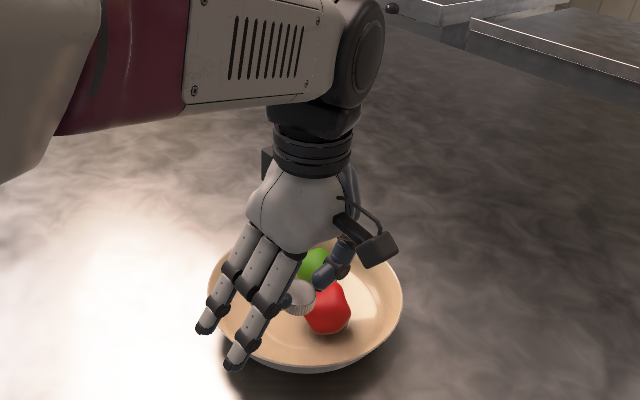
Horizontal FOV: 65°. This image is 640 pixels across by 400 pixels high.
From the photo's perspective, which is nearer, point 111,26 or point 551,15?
point 111,26

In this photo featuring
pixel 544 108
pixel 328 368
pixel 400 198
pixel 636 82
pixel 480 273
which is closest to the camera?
pixel 328 368

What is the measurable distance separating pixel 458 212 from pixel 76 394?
22.87 inches

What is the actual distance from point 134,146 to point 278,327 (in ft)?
1.639

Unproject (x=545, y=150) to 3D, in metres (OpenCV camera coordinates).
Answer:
(0.454, -0.100, 1.003)

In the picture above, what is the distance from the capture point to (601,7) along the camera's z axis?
3236 millimetres

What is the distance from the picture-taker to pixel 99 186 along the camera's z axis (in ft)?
2.579

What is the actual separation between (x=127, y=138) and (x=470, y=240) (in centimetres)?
63.1

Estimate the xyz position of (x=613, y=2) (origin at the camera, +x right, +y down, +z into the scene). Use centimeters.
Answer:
(187.0, -125.9, 317.5)

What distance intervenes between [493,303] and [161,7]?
0.580 m

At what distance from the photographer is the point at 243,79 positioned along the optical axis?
21.4cm

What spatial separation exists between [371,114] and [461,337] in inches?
24.16

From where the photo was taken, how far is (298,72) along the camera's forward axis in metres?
0.256

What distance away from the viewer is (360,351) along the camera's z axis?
1.753 ft

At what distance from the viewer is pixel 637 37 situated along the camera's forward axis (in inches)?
71.41

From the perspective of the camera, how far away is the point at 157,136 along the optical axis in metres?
0.935

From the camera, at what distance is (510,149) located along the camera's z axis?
996 millimetres

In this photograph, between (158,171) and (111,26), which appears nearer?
(111,26)

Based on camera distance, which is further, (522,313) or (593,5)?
(593,5)

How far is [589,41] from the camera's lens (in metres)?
1.720

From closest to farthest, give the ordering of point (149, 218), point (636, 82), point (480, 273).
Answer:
point (480, 273) → point (149, 218) → point (636, 82)

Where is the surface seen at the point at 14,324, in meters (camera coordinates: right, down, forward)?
(-0.339, 0.138, 0.553)

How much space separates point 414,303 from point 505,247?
0.647 feet
